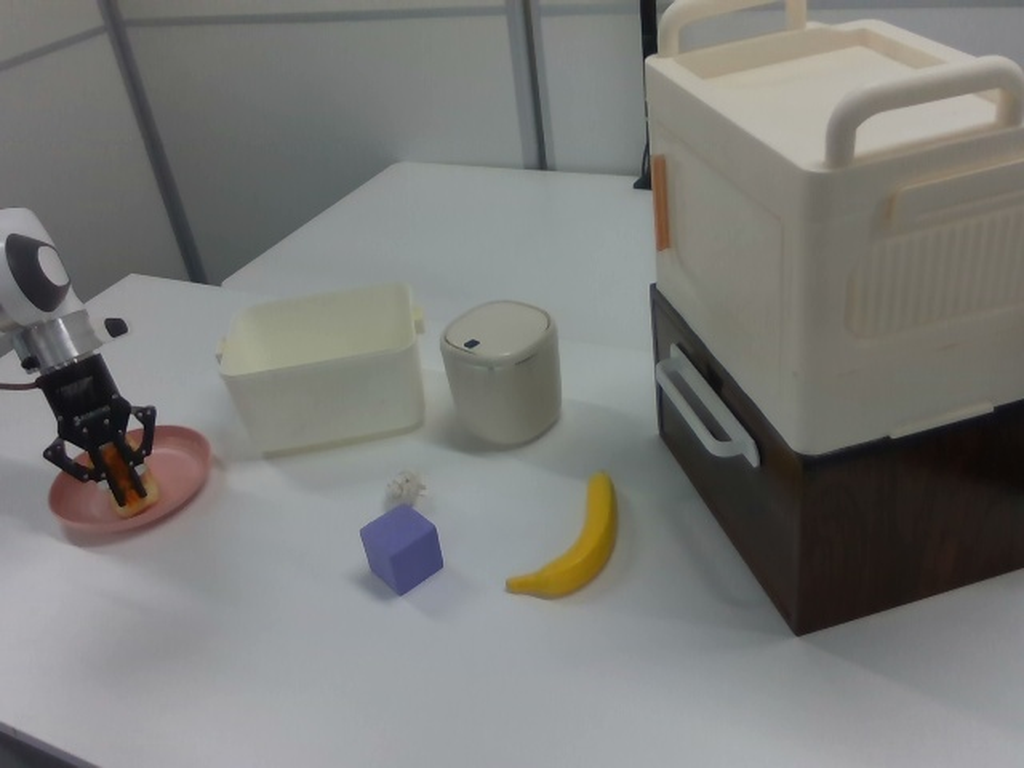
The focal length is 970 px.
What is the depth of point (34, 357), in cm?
109.1
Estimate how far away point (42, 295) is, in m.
1.014
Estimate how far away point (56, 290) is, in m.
1.036
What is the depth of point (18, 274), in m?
0.990
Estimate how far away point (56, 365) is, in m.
1.106
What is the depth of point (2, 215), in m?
1.063
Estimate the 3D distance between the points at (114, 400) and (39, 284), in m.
0.186
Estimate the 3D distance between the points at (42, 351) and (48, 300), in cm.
8.9
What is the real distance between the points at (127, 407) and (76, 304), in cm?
13.2
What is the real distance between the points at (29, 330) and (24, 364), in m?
0.038
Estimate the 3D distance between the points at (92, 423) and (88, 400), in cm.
3.9
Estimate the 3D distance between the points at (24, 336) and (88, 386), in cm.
8.6
